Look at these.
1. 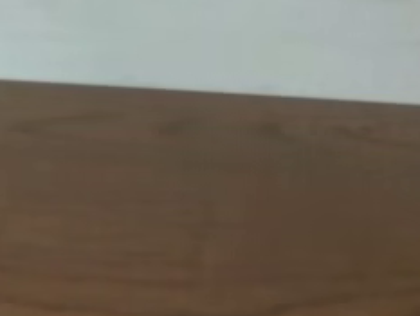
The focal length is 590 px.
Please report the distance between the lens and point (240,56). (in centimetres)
Approx. 60.9 cm
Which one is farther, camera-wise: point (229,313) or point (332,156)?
Point (332,156)
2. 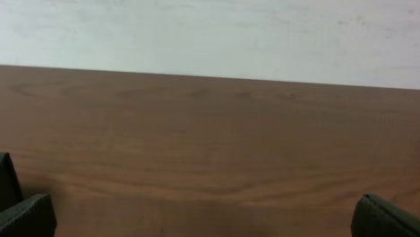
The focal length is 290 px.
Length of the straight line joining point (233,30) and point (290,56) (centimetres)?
Approx. 13.2 cm
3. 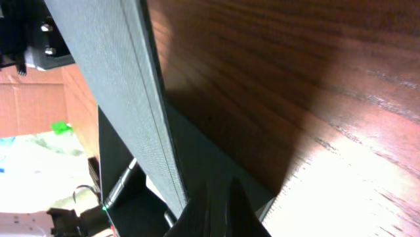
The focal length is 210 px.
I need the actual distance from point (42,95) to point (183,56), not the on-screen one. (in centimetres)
Approx. 81.6 cm
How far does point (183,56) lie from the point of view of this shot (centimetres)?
Approx. 24.1 cm
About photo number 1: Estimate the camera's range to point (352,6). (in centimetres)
Approx. 58.9 cm
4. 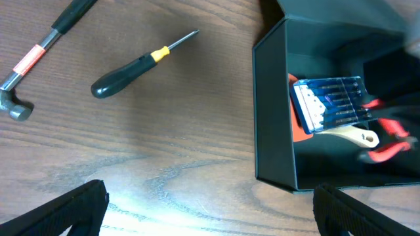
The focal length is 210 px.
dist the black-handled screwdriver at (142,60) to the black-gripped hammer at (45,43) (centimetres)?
Approx. 10.3 cm
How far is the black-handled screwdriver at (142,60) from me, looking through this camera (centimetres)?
Approx. 24.9 cm
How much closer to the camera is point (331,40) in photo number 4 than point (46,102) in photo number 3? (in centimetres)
54.2 cm
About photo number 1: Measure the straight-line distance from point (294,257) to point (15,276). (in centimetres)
Approx. 18.2 cm
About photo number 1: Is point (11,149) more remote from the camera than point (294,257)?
Yes
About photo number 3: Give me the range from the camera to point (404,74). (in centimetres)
Approx. 10.9 cm
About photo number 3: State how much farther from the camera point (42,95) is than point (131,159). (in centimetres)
Approx. 48.6 cm
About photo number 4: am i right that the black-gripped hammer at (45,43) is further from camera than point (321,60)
No
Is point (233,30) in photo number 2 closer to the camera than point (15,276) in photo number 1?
No
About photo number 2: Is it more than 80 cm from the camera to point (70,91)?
No
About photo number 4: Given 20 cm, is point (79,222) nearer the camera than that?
Yes
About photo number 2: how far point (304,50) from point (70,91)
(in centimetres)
Approx. 46.4 cm
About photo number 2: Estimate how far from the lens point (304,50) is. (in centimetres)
Approx. 60.1 cm
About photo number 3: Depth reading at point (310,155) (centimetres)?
Approx. 15.3 cm
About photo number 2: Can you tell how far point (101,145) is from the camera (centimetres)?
Approx. 39.0 cm
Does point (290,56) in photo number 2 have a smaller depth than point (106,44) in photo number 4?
No
